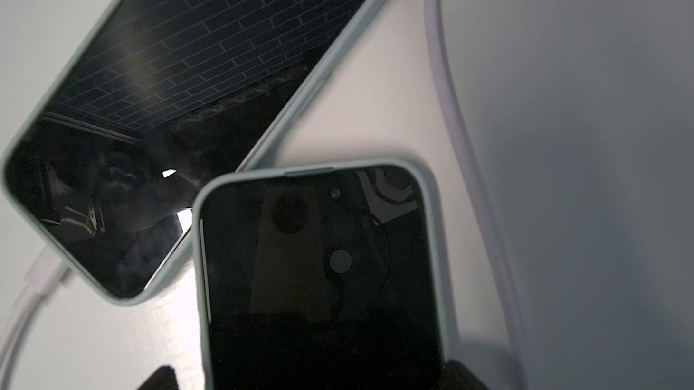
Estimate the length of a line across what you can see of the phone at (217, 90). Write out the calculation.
Physical size ≈ 7.6 cm
Endpoints: (108, 9), (280, 137)
Apparent size = √((280 - 108)² + (137 - 9)²) = 214 px
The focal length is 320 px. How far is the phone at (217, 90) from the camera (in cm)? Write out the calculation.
Distance from the camera = focal length · physical size / apparent size = 320 · 7.6 / 214 = 11.4 cm
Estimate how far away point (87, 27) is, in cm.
12.5
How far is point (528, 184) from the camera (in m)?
0.106
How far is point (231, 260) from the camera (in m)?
0.105
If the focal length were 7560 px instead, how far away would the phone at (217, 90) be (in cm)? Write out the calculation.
Distance from the camera = focal length · physical size / apparent size = 7560 · 7.6 / 214 = 268.5 cm
